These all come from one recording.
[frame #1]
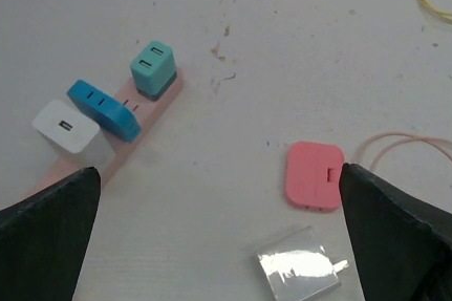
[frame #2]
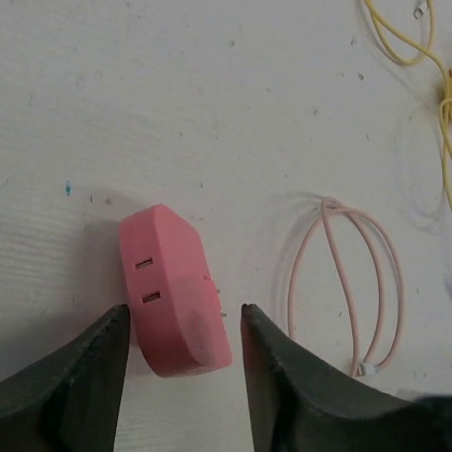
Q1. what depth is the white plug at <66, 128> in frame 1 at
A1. ~33.5 cm

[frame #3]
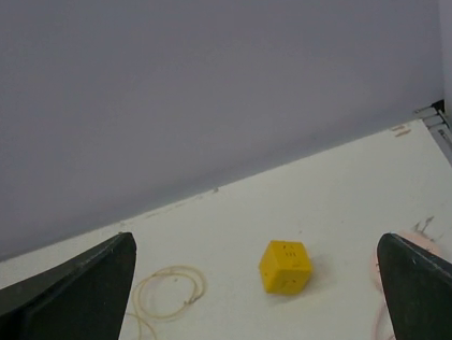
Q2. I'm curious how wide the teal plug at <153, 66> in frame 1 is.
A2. ~5.1 cm

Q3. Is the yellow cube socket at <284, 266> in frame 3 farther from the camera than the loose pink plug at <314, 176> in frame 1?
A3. yep

